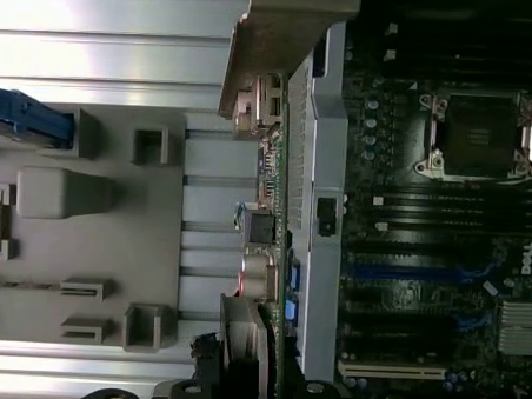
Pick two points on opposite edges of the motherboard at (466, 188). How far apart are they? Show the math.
Physical size ≈ 30.3 cm
Endpoints: (466, 25), (466, 391)
Apparent size = 391 − 25 = 366 px
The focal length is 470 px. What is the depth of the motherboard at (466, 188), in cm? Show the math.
Distance = focal length × physical size ÷ apparent size = 470 × 30.3 ÷ 366 = 38.9 cm
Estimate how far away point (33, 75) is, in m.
0.398
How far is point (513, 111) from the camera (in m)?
0.373
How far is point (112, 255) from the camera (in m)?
0.400
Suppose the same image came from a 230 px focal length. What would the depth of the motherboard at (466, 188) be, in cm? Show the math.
Distance = focal length × physical size ÷ apparent size = 230 × 30.3 ÷ 366 = 19.0 cm
